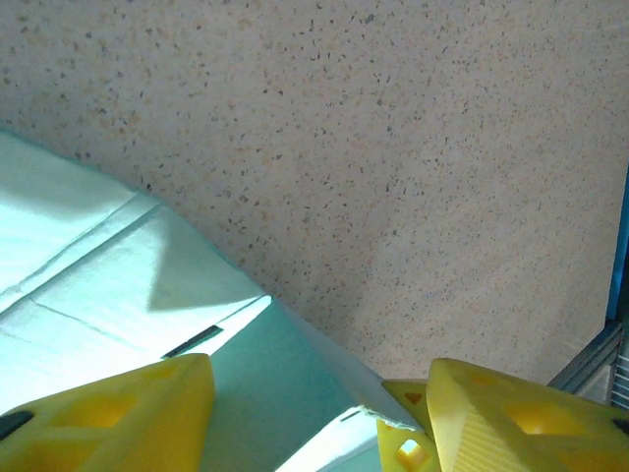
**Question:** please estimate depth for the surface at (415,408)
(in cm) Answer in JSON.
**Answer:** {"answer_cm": 14.8}

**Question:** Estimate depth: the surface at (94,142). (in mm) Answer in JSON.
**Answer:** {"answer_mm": 150}

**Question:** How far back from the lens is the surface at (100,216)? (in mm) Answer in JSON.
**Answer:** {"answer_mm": 132}

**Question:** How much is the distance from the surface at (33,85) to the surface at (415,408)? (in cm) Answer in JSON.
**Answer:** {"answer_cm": 18.5}

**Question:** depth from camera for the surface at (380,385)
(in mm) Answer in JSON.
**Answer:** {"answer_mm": 150}

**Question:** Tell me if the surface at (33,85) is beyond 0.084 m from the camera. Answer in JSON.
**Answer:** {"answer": true}

